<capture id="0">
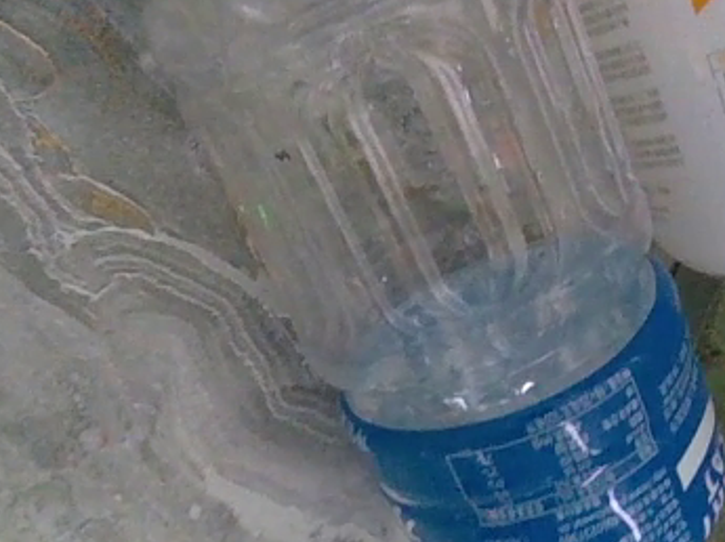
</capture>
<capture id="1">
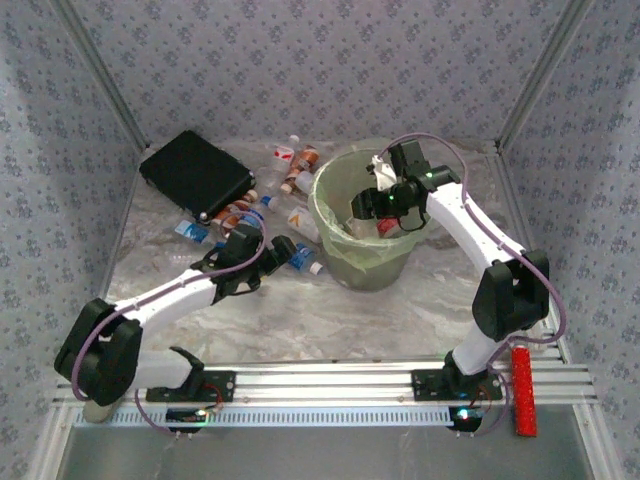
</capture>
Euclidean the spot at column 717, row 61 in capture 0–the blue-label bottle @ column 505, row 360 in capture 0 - 7.8 cm
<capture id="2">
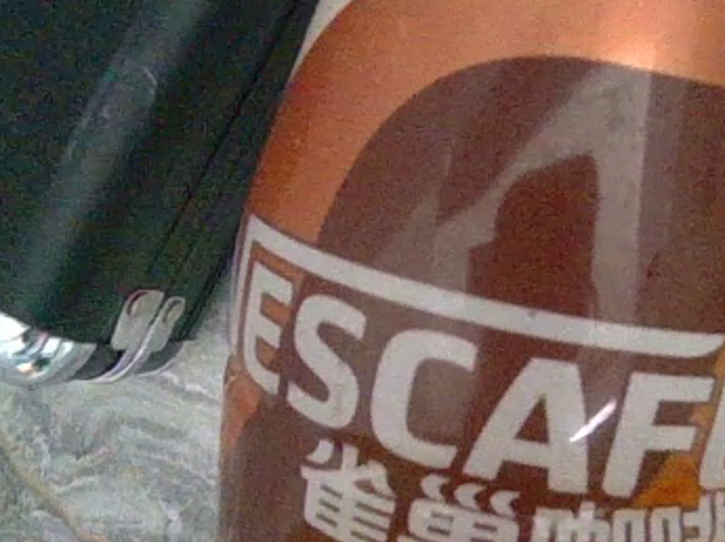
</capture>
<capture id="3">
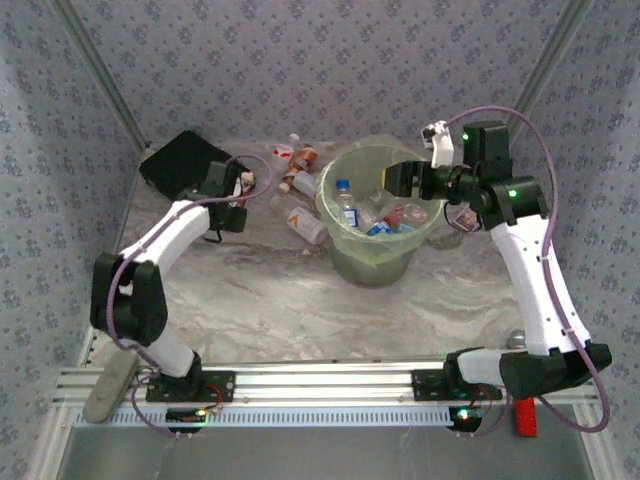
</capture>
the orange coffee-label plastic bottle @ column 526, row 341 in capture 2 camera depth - 5.5 cm
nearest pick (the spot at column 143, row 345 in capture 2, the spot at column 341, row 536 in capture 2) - The spot at column 341, row 536 in capture 2
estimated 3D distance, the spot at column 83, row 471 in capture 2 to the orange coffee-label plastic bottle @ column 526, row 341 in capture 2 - 19.3 cm
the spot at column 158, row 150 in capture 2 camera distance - 15.2 cm
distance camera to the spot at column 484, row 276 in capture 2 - 5.5 cm
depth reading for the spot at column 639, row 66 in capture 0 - 16.2 cm
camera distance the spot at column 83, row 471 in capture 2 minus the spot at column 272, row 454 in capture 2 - 15.6 cm
